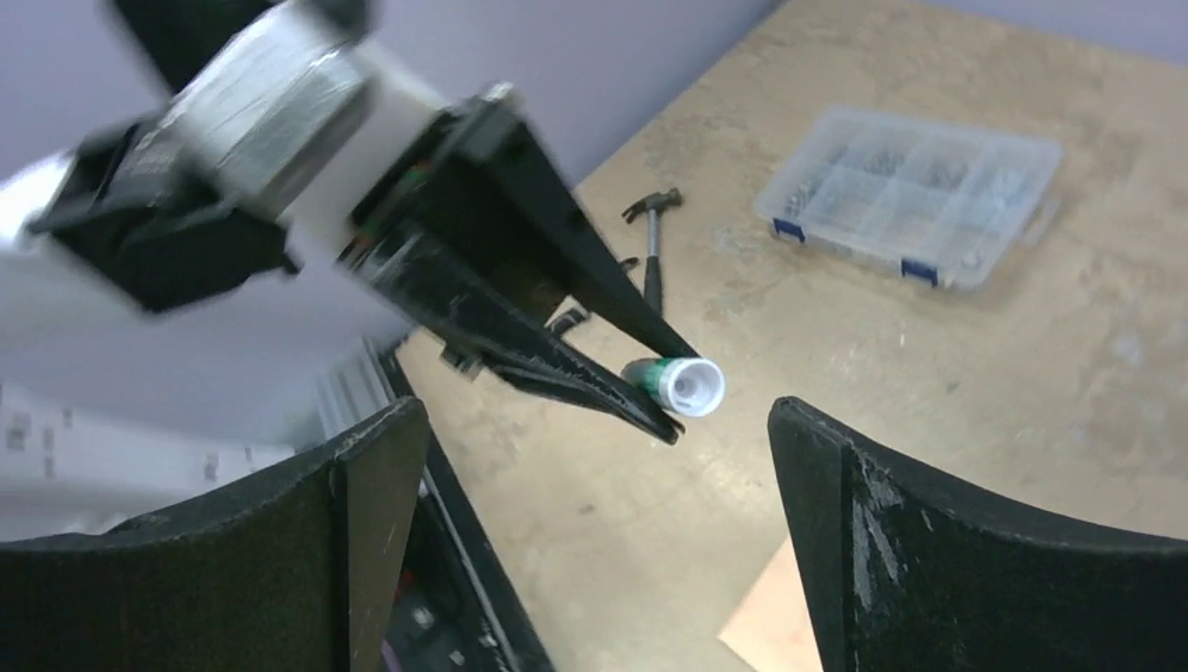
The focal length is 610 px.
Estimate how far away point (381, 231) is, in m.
0.182
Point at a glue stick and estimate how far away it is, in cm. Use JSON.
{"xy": [682, 381], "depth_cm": 20.1}
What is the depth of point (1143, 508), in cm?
36.4
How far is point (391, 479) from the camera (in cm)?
12.1
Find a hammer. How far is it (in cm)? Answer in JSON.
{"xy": [657, 202], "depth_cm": 65.8}
